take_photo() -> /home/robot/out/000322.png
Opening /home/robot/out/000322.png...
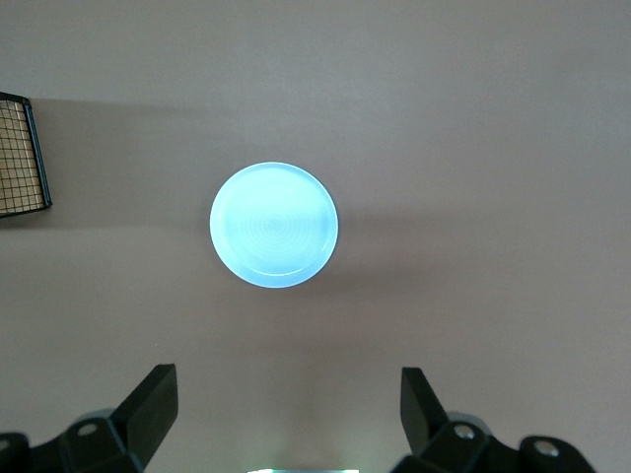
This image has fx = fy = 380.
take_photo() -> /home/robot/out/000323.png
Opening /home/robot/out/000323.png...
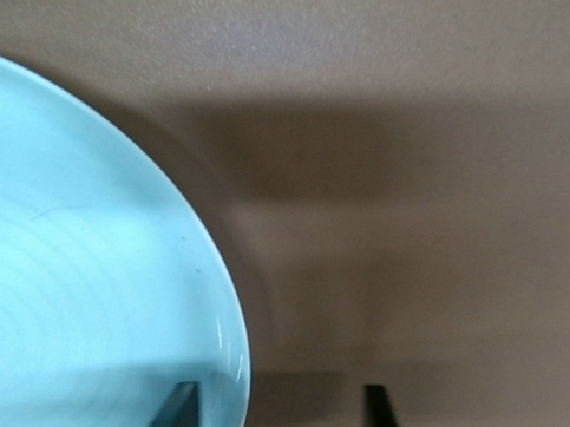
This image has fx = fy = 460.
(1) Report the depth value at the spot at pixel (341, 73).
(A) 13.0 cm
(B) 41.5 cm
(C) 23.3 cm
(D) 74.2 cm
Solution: A
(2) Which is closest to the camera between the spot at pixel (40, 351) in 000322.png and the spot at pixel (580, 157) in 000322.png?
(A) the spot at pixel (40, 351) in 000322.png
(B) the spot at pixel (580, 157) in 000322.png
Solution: B
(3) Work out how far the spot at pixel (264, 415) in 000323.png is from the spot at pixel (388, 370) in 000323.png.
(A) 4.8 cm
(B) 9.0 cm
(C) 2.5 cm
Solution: A
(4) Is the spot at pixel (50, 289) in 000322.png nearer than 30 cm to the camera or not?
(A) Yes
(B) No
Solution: B
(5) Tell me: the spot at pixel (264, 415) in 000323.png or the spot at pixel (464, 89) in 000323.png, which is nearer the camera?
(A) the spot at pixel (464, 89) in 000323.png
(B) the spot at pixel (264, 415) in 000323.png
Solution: A
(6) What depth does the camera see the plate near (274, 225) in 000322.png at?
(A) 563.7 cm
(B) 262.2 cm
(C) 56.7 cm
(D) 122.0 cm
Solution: C
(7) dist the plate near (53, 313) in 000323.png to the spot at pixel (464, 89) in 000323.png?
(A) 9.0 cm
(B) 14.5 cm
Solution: B
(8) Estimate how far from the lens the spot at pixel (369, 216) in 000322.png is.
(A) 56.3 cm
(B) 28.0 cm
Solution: A
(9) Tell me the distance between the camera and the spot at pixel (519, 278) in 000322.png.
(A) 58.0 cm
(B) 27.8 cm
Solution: A
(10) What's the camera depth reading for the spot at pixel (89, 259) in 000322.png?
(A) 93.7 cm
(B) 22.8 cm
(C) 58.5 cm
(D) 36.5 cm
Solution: C
